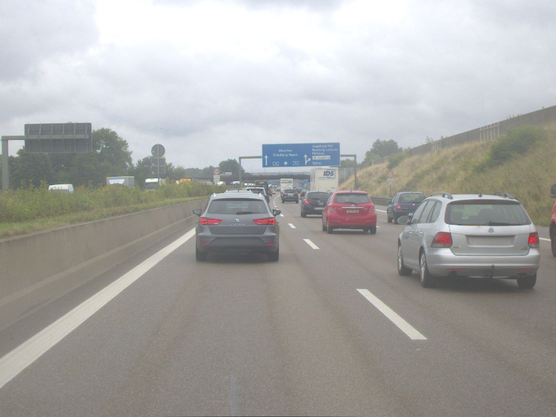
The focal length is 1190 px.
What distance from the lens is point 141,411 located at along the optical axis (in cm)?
809

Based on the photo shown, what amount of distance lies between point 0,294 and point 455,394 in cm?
540

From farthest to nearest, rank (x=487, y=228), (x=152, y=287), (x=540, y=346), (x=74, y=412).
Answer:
(x=152, y=287) → (x=487, y=228) → (x=540, y=346) → (x=74, y=412)

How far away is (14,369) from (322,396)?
9.00 ft

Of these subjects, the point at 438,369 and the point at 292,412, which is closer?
the point at 292,412

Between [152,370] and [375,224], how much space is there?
29375 mm

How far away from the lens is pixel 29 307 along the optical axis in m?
13.3

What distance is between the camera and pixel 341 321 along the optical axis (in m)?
13.7

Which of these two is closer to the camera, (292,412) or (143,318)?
(292,412)

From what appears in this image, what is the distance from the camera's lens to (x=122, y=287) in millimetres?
18003

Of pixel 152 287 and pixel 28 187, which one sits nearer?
pixel 152 287

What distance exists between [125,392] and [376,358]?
2794 mm

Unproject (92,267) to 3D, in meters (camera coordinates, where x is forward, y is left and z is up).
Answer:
(18.64, 2.91, -0.92)

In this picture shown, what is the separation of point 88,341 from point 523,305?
21.6 feet

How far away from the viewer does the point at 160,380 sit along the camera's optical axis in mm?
9325

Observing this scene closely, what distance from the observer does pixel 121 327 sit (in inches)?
509

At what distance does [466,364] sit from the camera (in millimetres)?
10603

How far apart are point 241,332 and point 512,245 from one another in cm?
540

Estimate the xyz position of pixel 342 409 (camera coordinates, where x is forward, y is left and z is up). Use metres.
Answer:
(8.21, -0.44, -1.38)

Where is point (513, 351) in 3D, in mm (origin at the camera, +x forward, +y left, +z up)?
(11386, -2240, -1349)

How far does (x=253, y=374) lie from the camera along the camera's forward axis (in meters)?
9.83

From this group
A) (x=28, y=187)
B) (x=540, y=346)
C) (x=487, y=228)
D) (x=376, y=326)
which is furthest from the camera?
(x=28, y=187)

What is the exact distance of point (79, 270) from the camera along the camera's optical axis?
17.4 metres
